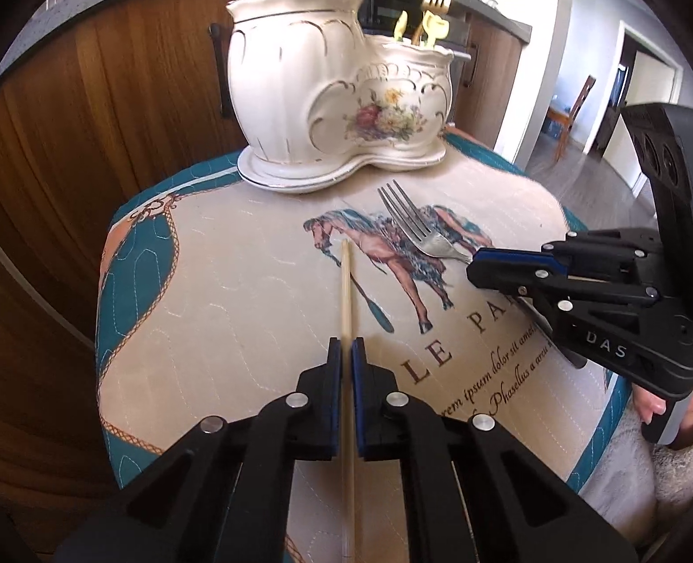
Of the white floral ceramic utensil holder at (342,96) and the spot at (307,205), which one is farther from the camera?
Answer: The spot at (307,205).
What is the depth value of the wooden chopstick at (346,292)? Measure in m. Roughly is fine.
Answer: 0.15 m.
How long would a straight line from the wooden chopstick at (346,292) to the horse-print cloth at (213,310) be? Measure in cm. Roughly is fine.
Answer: 8 cm.
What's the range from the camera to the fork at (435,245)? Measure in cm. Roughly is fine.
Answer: 17 cm.
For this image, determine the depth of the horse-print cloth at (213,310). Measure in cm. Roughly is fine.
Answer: 14 cm.
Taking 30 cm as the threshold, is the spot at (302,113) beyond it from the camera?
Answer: No.
